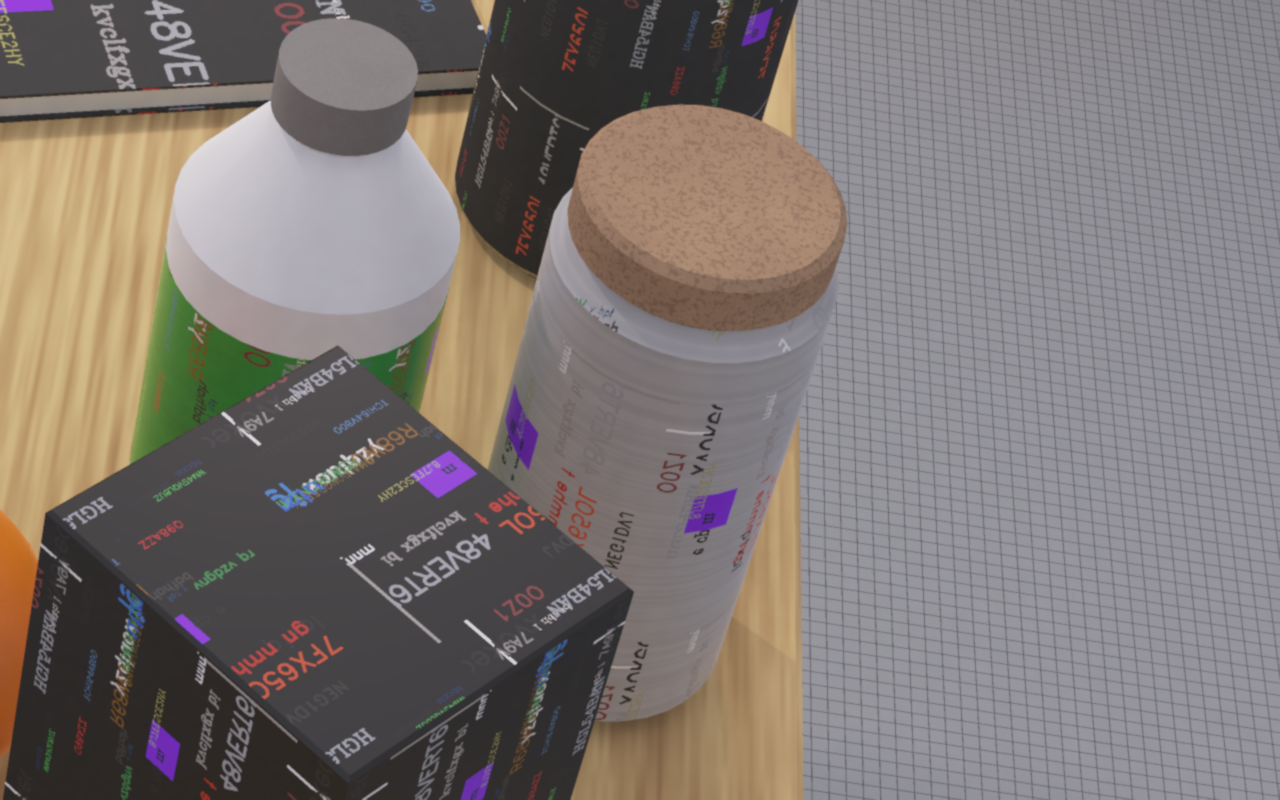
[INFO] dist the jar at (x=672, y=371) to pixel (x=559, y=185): 6.7 in
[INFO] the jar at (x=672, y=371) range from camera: 32.5 in
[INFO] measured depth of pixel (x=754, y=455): 33.5 in
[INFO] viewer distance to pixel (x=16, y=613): 32.4 in
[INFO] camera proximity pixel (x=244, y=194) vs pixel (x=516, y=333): pixel (x=244, y=194)
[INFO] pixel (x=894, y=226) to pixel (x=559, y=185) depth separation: 60.0 in
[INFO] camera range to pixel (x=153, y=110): 40.5 in
